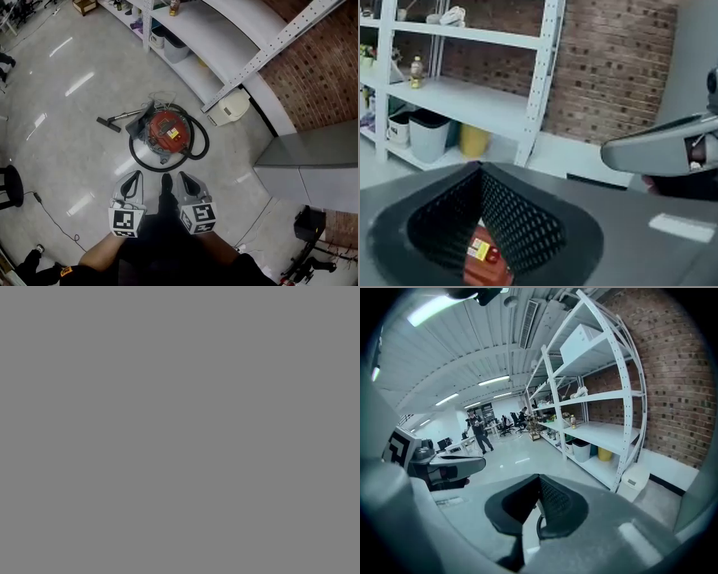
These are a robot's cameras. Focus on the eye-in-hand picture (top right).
The depth at pixel x=619, y=134 is 1.51 m.
The image puts pixel x=533, y=162 at a depth of 1.07 m.
Pixel x=598, y=55 lies at roughly 1.29 m from the camera.
Pixel x=619, y=26 has a depth from the camera of 1.19 m.
